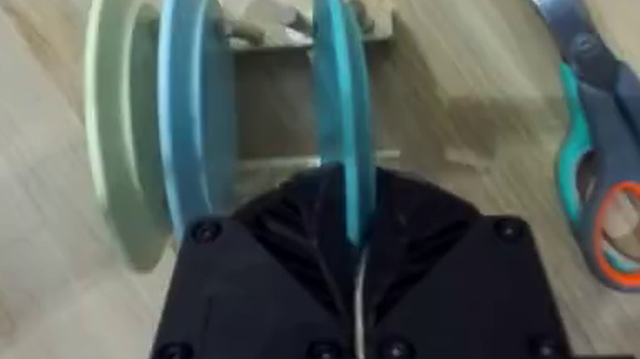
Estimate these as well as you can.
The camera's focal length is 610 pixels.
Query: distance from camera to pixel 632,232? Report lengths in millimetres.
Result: 280 millimetres.
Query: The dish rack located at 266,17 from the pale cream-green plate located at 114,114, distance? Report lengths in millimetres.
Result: 113 millimetres.
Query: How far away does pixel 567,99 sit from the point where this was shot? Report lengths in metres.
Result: 0.277 metres.
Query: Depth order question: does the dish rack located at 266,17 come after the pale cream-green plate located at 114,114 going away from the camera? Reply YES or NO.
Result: YES.
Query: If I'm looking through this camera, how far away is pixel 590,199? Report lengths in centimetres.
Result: 26.3 centimetres.
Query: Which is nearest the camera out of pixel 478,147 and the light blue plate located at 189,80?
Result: The light blue plate located at 189,80.
